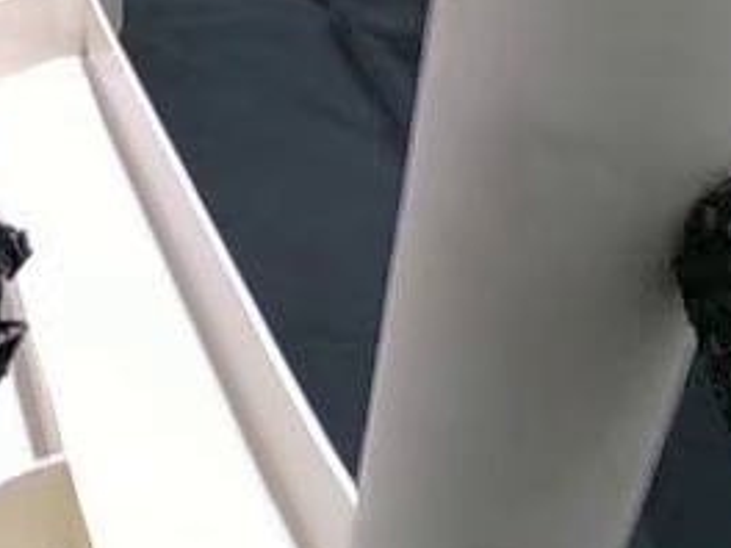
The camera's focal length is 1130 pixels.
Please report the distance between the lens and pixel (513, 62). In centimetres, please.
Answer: around 9.5 cm
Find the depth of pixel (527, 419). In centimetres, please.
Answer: around 11.0 cm
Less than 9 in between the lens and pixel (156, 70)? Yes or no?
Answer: no
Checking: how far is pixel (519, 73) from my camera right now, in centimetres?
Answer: around 9.5 cm
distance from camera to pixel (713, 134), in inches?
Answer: around 3.9 in
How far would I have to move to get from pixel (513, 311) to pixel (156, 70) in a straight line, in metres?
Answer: around 0.337 m
